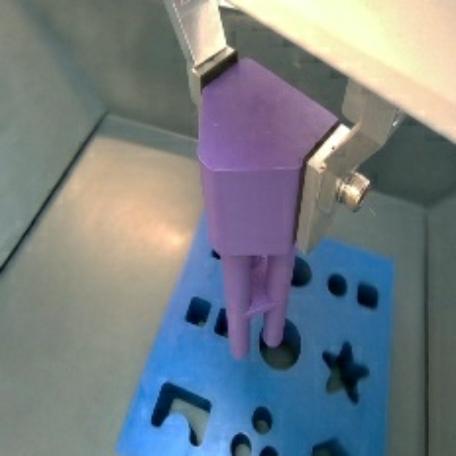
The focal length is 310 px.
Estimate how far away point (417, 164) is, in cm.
40.2
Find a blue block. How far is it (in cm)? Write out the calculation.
Location: (331, 401)
Edge pixels: (152, 350), (386, 390)
Span in pixels = sqrt((386 - 152)^2 + (390 - 350)^2) = 237 px
True span ≈ 22.8 cm
Distance from the camera = focal length * true span / span in pixels = 310 * 22.8 / 237 = 29.8 cm
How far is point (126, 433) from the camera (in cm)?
27.4
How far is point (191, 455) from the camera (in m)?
0.266
